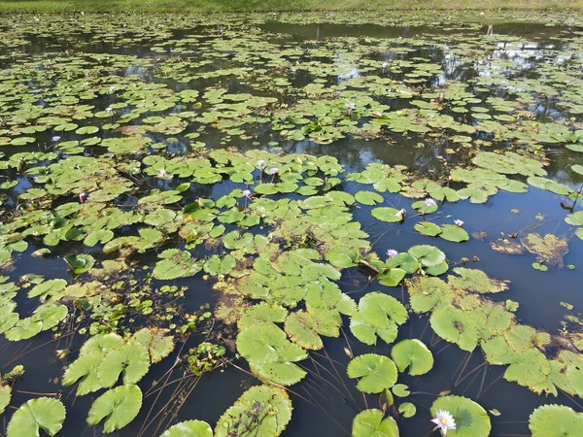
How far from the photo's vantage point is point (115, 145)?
484cm

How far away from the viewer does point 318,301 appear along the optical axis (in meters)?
2.39

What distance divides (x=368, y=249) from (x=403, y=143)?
104 inches

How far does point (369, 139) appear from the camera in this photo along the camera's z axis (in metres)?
5.05

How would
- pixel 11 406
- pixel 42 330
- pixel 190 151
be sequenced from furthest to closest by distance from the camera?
pixel 190 151 → pixel 42 330 → pixel 11 406

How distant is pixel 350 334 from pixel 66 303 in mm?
2051

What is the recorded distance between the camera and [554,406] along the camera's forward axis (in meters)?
1.77

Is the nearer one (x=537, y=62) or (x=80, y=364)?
(x=80, y=364)

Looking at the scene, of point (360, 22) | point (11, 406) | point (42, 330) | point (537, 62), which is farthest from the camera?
point (360, 22)

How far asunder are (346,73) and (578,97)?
477 cm

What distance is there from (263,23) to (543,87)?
1397 cm

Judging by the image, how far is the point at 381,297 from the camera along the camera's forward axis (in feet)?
7.84

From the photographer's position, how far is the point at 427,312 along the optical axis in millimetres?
2377

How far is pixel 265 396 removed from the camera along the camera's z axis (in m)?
1.85

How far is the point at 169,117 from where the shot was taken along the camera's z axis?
5.78 metres

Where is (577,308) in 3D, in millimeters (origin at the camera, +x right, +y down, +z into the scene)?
(2063, 648, 2428)

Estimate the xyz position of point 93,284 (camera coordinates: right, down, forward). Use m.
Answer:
(-1.54, 0.51, 2.62)

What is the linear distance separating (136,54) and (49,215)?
30.6ft

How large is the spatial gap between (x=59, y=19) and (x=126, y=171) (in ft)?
65.4

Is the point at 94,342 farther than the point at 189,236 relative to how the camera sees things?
No

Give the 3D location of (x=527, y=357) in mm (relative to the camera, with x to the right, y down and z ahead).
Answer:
(1424, 843, 2035)

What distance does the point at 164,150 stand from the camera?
4.81 meters

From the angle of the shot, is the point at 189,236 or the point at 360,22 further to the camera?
the point at 360,22
